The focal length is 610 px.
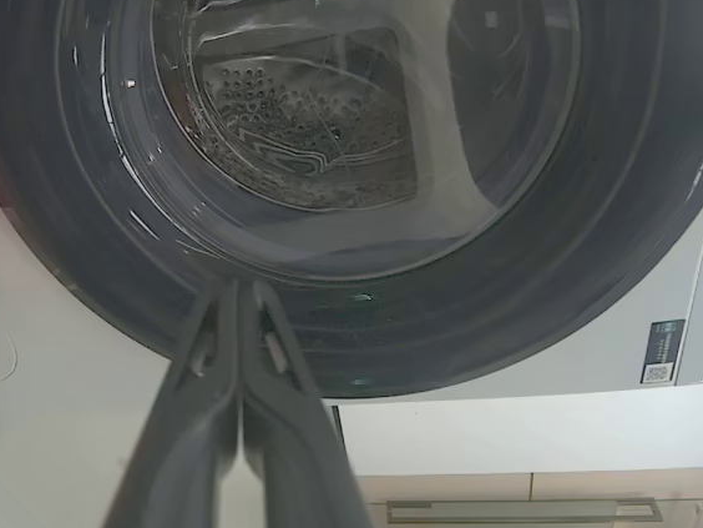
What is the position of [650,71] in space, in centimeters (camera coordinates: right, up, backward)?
(15.0, 9.8, -33.2)

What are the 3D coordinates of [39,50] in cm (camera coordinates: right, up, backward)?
(-17.7, 12.1, -31.4)

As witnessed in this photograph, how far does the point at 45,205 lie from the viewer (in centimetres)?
35.8

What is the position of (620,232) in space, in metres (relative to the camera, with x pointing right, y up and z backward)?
(0.144, 0.018, -0.366)

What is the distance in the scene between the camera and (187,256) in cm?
41.1

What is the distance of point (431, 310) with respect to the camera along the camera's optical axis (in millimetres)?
394

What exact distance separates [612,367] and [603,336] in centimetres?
2.9

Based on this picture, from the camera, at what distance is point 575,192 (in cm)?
36.9

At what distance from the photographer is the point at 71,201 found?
0.369 m

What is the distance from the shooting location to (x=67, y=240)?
0.372m

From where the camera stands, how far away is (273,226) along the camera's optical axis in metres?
0.439

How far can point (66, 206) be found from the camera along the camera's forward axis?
1.205 feet

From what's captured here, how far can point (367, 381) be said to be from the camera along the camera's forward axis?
16.02 inches

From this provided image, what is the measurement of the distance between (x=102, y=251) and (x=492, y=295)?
0.803ft

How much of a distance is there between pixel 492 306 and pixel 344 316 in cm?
8.8
